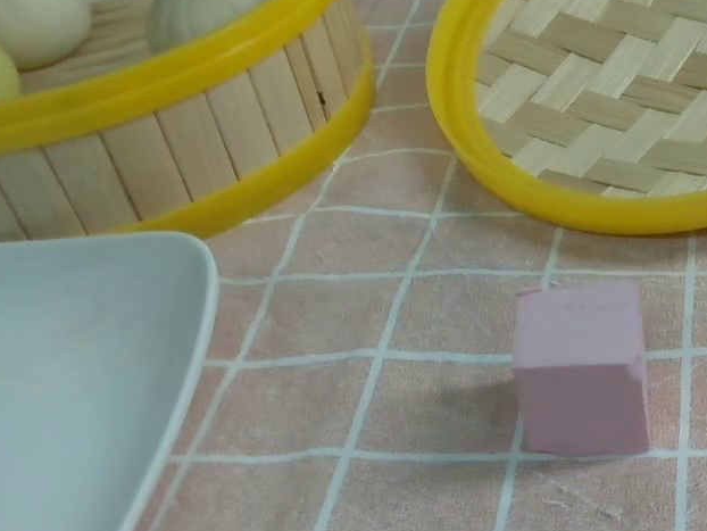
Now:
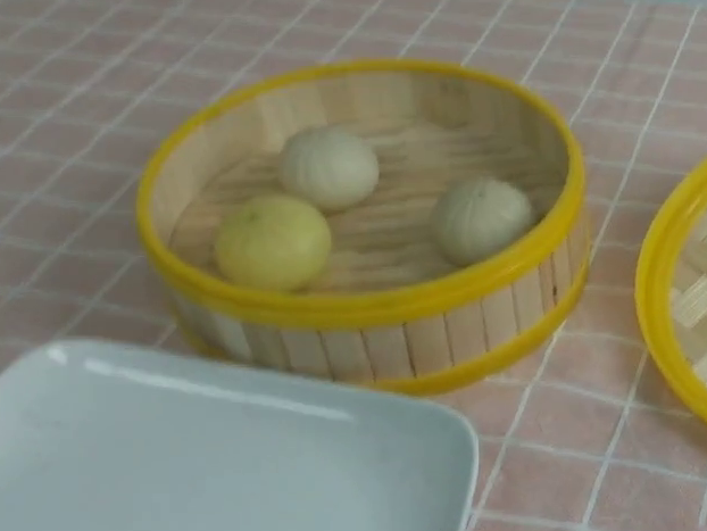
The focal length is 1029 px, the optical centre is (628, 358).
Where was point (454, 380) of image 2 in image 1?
[200, 221]
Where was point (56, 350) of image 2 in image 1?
out of view
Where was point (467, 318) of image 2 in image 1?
[195, 126]
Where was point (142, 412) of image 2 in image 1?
out of view
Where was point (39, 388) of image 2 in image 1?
out of view
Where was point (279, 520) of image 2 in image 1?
out of view
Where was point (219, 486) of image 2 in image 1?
out of view
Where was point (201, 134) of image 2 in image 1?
out of view
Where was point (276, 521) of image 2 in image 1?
out of view
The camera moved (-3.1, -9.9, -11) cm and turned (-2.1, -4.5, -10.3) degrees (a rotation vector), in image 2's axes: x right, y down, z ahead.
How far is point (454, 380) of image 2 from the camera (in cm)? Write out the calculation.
Same point in image 1: (200, 221)
Lens distortion: small
Without the rotation = (200, 221) rotated by (2.1, 4.5, 10.3) degrees = (323, 121)
Parallax in y = 121 - 380 = -259 px
Pixels from centre = 121 - 358 = -237 px
Depth = (focal length · move down - pixels from centre · move ahead) / parallax = (1029 · (-9.9) - (-237) · (-11)) / (-259) = (-10187.1 - 2607) / (-259) = -12794.1 / (-259) = 49.4 cm
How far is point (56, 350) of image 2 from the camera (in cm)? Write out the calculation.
Same point in image 1: out of view, so can't triangulate
Depth ≈ 48.8 cm
